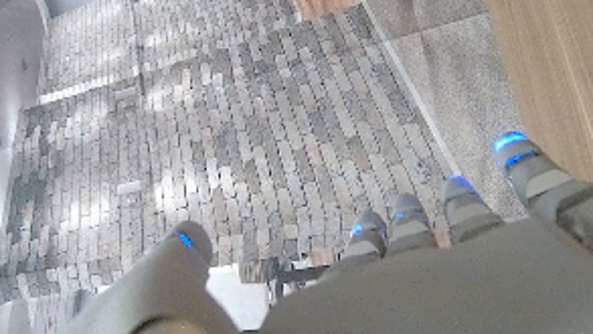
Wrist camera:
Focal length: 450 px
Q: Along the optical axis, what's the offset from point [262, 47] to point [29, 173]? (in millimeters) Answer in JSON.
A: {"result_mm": 103}
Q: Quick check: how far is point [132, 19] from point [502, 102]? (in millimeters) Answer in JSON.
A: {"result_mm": 534}
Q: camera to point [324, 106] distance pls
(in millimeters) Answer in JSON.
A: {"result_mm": 582}
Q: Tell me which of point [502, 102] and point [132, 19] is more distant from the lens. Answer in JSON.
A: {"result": "point [132, 19]"}
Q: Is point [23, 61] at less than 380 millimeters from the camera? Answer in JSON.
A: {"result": false}
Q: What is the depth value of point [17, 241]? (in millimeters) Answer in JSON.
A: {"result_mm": 710}
